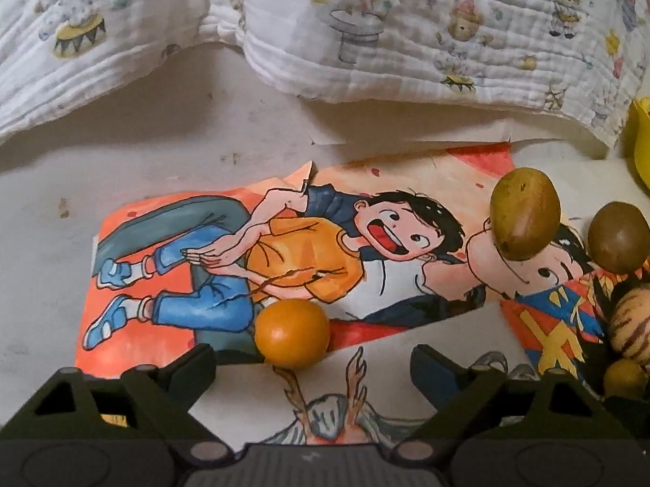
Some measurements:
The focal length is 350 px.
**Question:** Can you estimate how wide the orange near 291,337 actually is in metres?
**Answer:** 0.033

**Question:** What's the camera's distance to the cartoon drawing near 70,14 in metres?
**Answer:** 0.119

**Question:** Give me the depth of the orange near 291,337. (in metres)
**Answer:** 0.151

